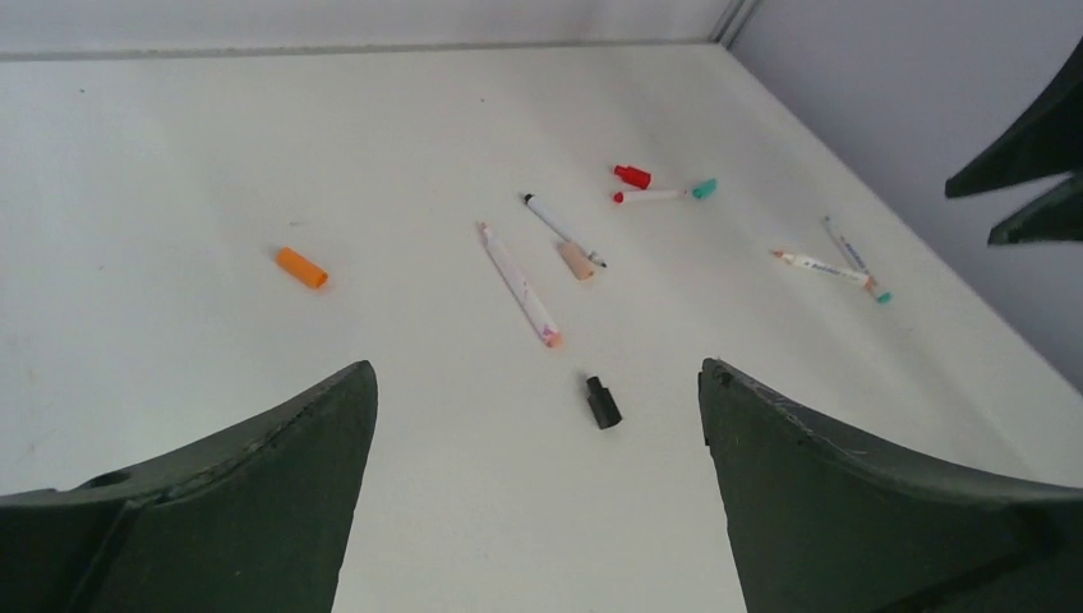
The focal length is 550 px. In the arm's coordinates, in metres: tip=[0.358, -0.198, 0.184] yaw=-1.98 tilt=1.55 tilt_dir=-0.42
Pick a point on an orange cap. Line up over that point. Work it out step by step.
Orange cap: at (291, 261)
Going straight down, the gripper lands at: (429, 544)
Gap right in the picture ≈ -0.105 m
Gap up in the picture ≈ 0.153 m
Picture right, in the arm's axes = (cos(yaw), sin(yaw)) = (cos(-1.98), sin(-1.98)) = (-0.398, -0.917)
Picture up, in the arm's axes = (-sin(yaw), cos(yaw)) = (0.917, -0.398)
Move = gap right × picture right + gap up × picture up = -0.105 × (-0.398, -0.917) + 0.153 × (0.917, -0.398) = (0.182, 0.035) m
Target = tip + move = (0.358, -0.198) + (0.182, 0.035) = (0.540, -0.163) m
Length of the move = √(0.182² + 0.035²) = 0.185 m
Lined up before moving (within 0.02 m)? 0.185 ≥ 0.02, so no
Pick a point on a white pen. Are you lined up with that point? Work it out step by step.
White pen: at (531, 305)
Going straight down, the gripper lands at: (429, 544)
Gap right in the picture ≈ 0.049 m
Gap up in the picture ≈ 0.158 m
Picture right, in the arm's axes = (cos(yaw), sin(yaw)) = (cos(-1.98), sin(-1.98)) = (-0.398, -0.917)
Picture up, in the arm's axes = (-sin(yaw), cos(yaw)) = (0.917, -0.398)
Move = gap right × picture right + gap up × picture up = 0.049 × (-0.398, -0.917) + 0.158 × (0.917, -0.398) = (0.125, -0.108) m
Target = tip + move = (0.358, -0.198) + (0.125, -0.108) = (0.483, -0.306) m
Length of the move = √(0.125² + (-0.108)²) = 0.165 m
Lined up (within 0.02 m)? 0.165 ≥ 0.02, so no
